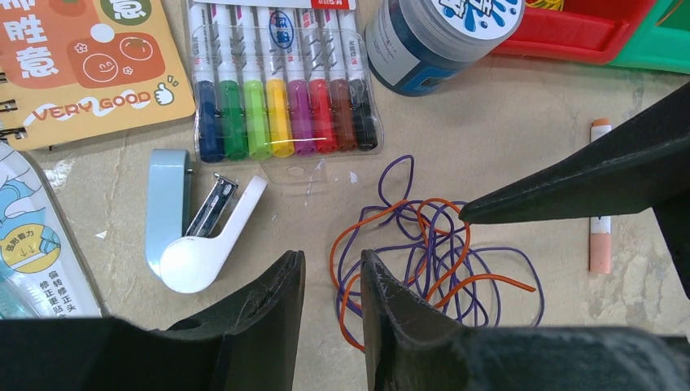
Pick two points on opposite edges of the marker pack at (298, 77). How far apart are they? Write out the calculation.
Actual size: about 9.8 cm
Opposite edges: (194, 86), (369, 72)
Apparent size = sqrt((369 - 194)^2 + (86 - 72)^2) = 176 px
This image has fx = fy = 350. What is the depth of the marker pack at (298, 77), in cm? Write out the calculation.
Depth = focal length * actual size / apparent size = 350 * 9.8 / 176 = 19.5 cm
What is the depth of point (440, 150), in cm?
23.6
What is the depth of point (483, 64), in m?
0.255
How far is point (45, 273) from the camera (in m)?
0.160
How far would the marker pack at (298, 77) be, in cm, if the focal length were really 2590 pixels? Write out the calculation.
Depth = focal length * actual size / apparent size = 2590 * 9.8 / 176 = 144.2 cm
